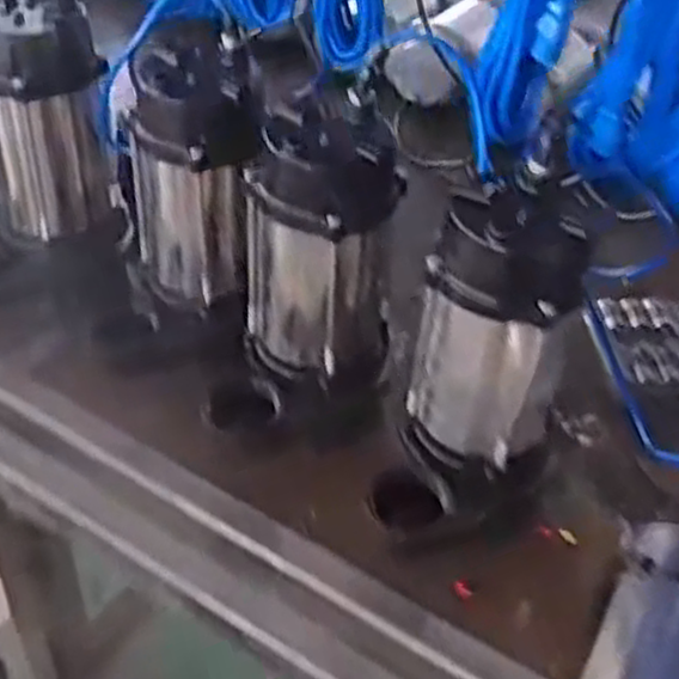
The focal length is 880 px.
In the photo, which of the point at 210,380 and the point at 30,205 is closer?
the point at 210,380

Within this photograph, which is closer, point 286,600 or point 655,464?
point 286,600

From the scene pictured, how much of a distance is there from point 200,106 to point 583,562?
54.5cm

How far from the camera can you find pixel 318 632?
799 mm

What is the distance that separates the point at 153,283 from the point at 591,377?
0.500 metres

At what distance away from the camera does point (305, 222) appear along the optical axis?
73.6 centimetres

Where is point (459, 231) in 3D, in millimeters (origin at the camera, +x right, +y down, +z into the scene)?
(93, -84, 671)

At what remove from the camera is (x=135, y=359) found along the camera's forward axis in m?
0.871

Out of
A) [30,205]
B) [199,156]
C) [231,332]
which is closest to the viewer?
[199,156]

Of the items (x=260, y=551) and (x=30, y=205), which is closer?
(x=260, y=551)

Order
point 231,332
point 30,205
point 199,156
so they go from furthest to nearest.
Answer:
point 30,205 > point 231,332 > point 199,156

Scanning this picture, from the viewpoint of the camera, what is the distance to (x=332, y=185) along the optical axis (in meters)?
0.730

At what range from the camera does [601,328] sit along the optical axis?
3.390ft

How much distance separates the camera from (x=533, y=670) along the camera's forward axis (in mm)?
775

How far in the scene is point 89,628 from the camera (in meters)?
1.346

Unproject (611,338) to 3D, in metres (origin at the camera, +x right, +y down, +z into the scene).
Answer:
(0.328, -0.001, 1.049)

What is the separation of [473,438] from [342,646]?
0.210 meters

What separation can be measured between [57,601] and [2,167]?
66.4 centimetres

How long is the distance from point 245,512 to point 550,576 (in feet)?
0.938

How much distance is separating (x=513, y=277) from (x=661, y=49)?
0.229 meters

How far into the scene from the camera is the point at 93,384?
0.944 metres

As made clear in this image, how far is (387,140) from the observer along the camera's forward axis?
754 millimetres

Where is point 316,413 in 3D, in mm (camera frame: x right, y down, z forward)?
(-22, 70, 873)
